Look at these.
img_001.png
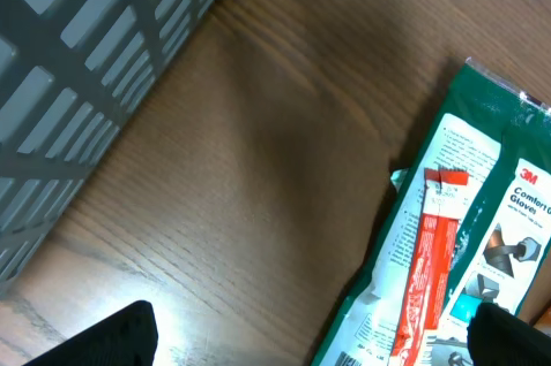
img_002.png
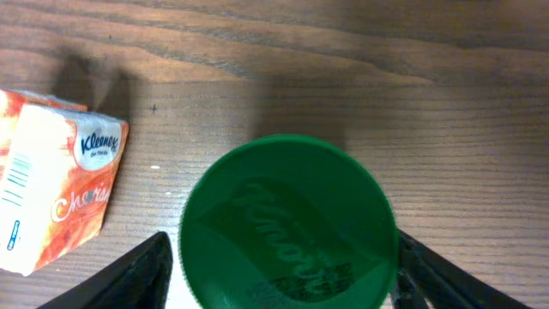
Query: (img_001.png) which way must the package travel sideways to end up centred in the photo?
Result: Left
